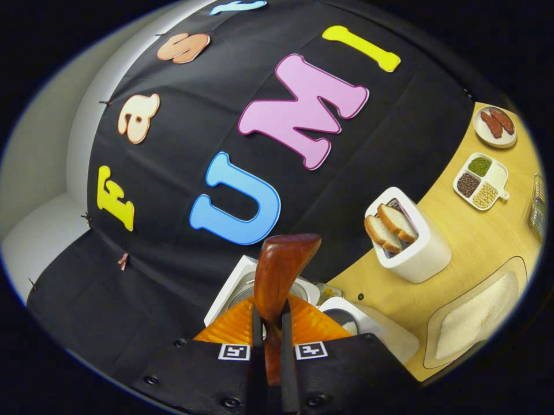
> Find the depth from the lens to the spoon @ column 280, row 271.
89 millimeters
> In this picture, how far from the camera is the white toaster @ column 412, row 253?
262 millimeters
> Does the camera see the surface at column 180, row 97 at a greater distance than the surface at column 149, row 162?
nope
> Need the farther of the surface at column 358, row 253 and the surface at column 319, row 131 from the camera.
the surface at column 358, row 253
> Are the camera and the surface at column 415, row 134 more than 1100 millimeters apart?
nope
